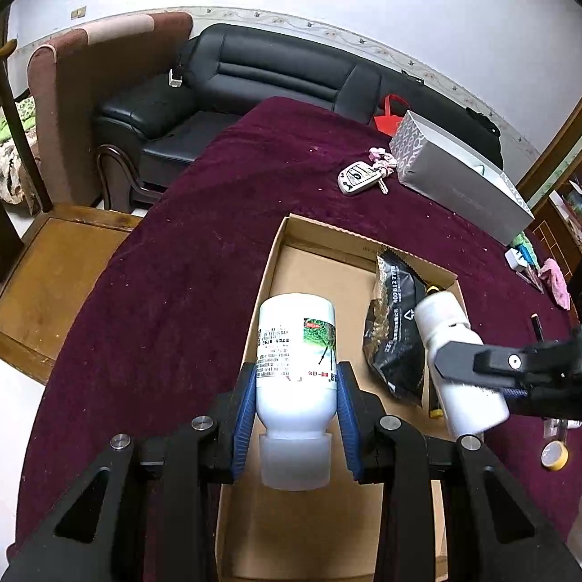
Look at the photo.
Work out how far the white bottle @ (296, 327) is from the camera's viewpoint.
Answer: 11.2 centimetres
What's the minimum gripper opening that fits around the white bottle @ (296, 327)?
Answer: 3.2 centimetres
